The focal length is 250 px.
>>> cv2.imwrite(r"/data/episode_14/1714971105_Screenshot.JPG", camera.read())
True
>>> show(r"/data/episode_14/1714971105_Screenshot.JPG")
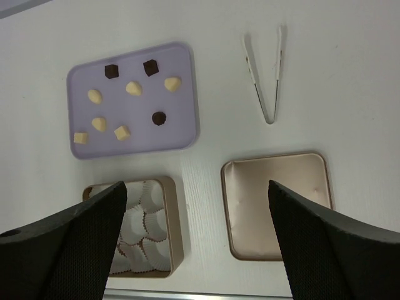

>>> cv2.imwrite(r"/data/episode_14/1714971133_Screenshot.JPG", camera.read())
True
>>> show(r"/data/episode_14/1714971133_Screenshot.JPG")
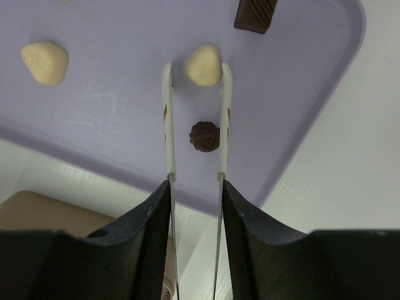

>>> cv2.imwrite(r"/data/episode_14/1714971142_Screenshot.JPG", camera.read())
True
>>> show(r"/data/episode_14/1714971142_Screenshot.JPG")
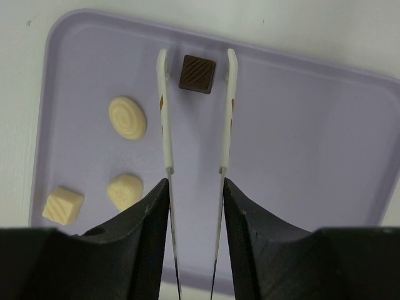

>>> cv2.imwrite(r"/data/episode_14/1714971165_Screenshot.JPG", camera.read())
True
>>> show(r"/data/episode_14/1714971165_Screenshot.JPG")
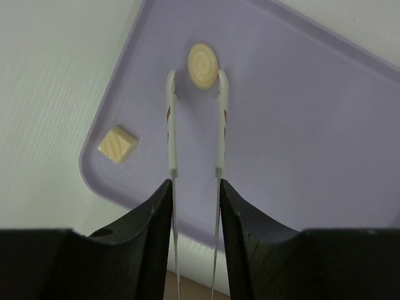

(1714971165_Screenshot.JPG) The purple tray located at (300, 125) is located 0.131 m from the end effector's fingertips.
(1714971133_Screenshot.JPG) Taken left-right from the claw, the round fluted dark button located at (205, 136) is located 0.008 m right.
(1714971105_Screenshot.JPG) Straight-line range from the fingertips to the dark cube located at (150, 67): 0.423 m.
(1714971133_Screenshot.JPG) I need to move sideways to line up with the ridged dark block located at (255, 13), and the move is 0.044 m right.
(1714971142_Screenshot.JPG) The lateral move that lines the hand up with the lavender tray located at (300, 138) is 0.091 m right.
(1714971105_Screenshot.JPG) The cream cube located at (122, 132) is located 0.409 m from the end effector's fingertips.
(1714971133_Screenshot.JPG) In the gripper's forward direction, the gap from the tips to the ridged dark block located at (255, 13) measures 0.111 m.
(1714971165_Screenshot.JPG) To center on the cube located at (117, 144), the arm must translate left.
